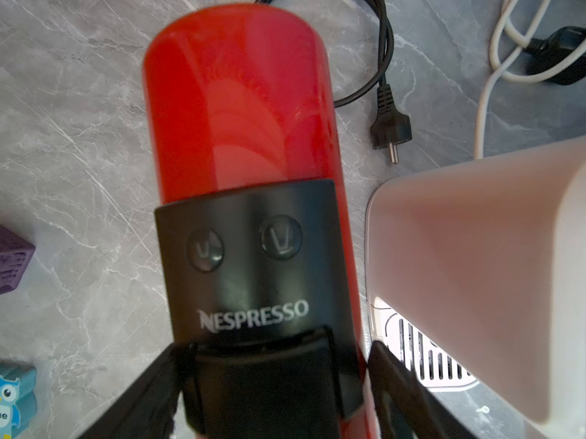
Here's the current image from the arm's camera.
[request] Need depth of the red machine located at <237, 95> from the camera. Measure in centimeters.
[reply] 7.6 centimetres or so.
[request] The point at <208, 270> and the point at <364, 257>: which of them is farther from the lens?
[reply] It's the point at <364, 257>.
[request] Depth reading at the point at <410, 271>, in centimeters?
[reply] About 19.6 centimetres.
